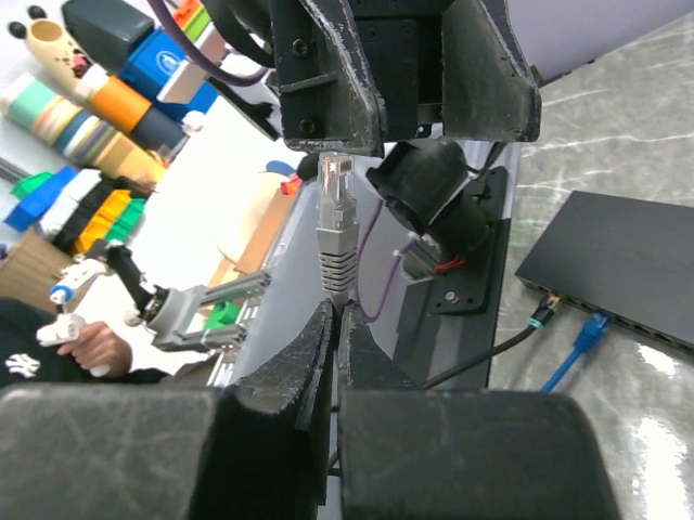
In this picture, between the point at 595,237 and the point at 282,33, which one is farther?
the point at 595,237

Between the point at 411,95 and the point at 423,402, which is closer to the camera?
the point at 423,402

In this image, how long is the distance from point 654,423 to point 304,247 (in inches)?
24.66

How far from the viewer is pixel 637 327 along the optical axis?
0.305 meters

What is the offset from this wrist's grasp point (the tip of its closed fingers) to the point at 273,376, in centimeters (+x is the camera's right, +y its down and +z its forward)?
(-1.0, 0.4, -6.7)

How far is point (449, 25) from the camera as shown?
16.4 cm

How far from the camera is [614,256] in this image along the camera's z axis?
1.103ft

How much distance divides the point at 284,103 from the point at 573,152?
0.398 metres

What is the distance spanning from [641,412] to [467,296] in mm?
186

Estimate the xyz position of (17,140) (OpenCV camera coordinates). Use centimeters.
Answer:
(-153.2, -53.4, 192.0)

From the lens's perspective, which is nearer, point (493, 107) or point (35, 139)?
point (493, 107)

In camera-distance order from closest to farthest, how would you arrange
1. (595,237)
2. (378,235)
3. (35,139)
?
(595,237), (378,235), (35,139)

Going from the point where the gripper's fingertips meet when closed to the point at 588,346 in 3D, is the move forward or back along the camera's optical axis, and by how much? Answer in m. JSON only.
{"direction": "forward", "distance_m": 0.175}

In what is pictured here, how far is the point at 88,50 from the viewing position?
2.252 meters

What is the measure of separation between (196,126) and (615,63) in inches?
91.42

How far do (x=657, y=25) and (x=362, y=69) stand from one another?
58.6 cm

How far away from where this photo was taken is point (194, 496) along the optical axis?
2.9cm

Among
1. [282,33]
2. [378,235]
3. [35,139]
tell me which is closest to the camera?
[282,33]

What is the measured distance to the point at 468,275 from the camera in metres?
0.457

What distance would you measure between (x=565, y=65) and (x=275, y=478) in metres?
0.685

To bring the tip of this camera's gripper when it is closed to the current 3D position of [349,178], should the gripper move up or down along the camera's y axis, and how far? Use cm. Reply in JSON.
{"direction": "up", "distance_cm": 4.2}

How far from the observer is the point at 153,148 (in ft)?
7.784

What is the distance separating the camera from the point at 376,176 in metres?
0.418

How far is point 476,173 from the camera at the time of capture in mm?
544

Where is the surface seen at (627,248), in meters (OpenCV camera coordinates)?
(0.214, -0.007, 0.332)

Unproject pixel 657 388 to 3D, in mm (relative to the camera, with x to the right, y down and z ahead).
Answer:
(206, 89, 288)

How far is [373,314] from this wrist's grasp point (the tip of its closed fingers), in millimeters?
398
